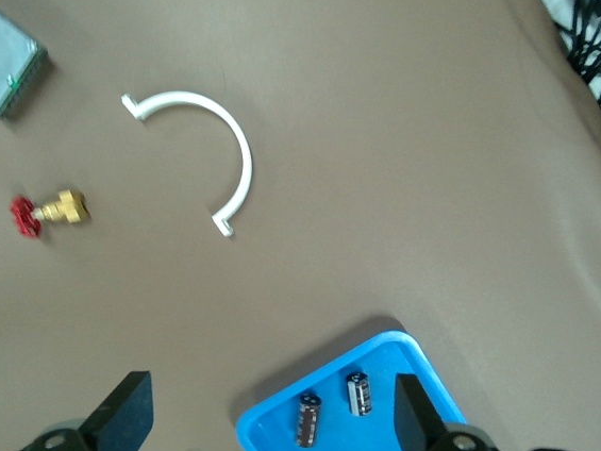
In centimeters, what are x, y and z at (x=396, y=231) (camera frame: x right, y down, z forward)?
(12.0, 0.8, 51.9)

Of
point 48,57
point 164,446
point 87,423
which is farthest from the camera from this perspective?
point 164,446

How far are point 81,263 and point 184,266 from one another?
13.3 centimetres

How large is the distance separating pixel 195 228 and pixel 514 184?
402 mm

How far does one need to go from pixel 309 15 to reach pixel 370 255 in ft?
0.975

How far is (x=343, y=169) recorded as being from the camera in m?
0.510

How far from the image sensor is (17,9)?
1.605 feet

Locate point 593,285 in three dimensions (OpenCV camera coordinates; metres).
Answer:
(0.378, 0.078, 0.527)

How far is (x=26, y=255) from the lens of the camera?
523 millimetres

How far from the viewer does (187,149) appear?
0.508m

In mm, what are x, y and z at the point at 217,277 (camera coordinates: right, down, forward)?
(-106, 66, 526)

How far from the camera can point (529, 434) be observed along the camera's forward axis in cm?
55.2

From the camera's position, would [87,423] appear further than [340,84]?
No

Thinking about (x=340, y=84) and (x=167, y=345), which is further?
(x=167, y=345)

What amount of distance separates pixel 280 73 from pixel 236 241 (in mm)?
211

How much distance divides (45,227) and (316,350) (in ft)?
1.252

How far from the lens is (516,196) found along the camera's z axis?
1.684ft

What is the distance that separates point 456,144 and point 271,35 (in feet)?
0.845

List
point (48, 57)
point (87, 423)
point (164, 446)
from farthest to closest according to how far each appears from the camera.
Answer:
point (164, 446)
point (48, 57)
point (87, 423)

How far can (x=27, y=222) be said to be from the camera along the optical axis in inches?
19.11

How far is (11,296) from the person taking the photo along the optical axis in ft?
1.736

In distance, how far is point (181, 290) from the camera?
0.528m
